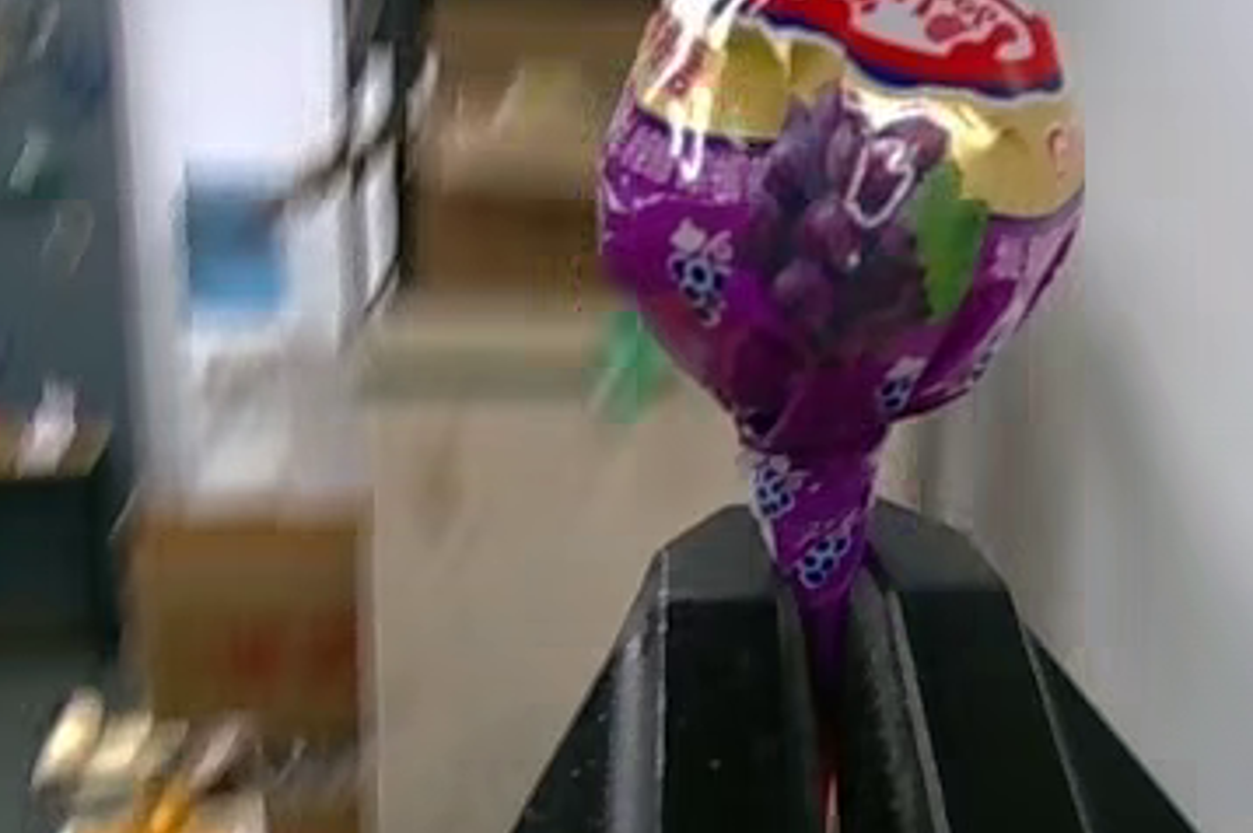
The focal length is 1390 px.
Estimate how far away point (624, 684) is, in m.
0.07
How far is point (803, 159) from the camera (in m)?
0.08
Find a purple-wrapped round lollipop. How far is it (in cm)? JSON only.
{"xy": [848, 218], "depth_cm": 7.9}
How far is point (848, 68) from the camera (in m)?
0.08
